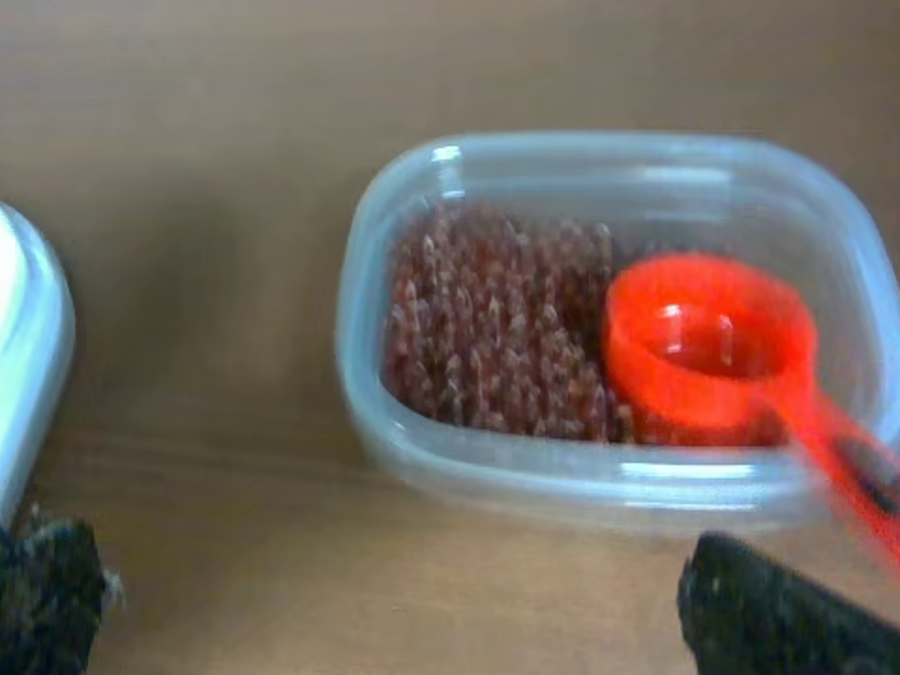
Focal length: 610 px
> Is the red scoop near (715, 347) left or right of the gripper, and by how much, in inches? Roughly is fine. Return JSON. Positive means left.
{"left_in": -4}
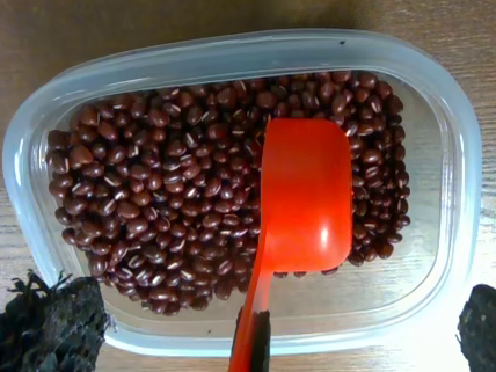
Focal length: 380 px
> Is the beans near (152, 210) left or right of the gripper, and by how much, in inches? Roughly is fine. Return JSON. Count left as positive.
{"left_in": 2}
